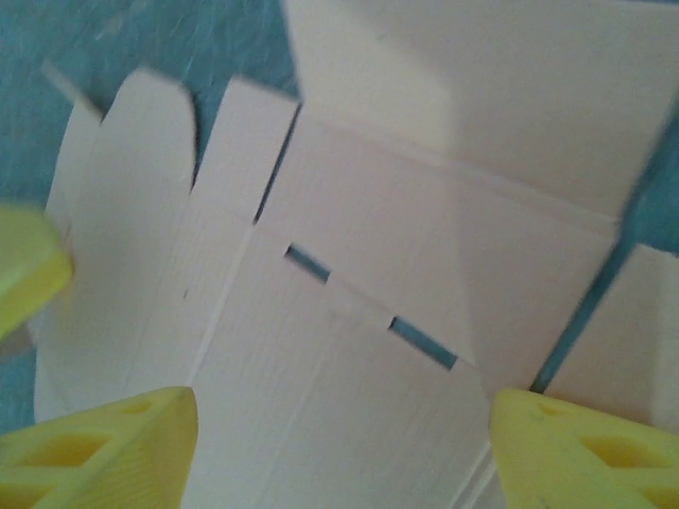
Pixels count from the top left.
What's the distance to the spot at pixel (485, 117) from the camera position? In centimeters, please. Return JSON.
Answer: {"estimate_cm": 10.5}
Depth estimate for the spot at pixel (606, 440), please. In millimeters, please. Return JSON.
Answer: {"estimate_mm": 71}
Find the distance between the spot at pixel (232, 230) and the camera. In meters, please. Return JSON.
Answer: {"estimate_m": 0.158}
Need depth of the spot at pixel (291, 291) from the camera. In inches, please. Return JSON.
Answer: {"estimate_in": 5.4}
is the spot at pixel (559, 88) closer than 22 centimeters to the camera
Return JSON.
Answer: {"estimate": true}
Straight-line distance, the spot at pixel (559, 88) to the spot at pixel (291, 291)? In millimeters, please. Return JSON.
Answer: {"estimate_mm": 95}
